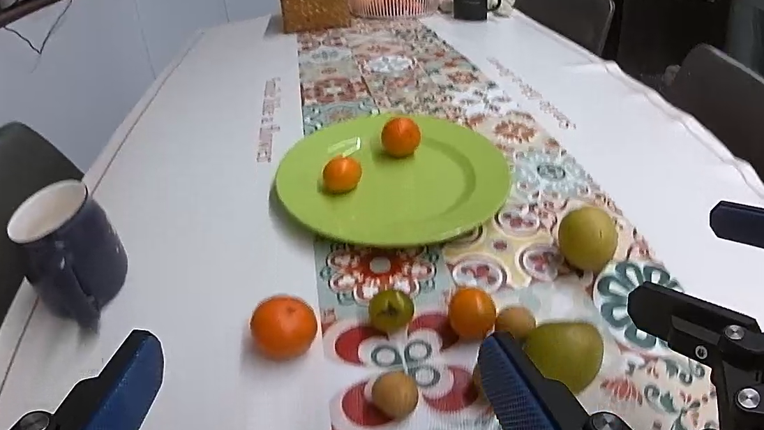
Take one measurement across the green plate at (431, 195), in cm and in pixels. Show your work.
Actual size ~ 21.4 cm
Edge pixels: (275, 180), (509, 180)
Apparent size = 509 - 275 = 234 px
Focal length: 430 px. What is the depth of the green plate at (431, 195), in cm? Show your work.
Distance = focal length * actual size / apparent size = 430 * 21.4 / 234 = 39.3 cm
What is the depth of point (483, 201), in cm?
34.0
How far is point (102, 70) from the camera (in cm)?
140.0
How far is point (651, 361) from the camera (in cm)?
21.4
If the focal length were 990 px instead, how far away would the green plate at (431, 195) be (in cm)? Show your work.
Distance = focal length * actual size / apparent size = 990 * 21.4 / 234 = 90.5 cm
